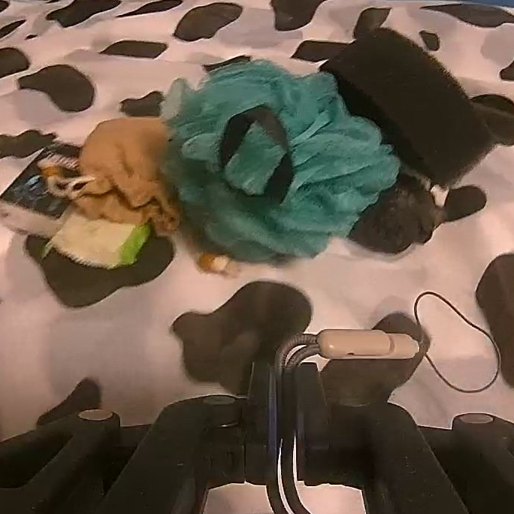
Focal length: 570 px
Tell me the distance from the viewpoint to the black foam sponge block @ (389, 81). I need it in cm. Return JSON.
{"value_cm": 28.0}
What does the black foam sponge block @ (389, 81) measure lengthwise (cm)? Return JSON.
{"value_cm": 9.4}
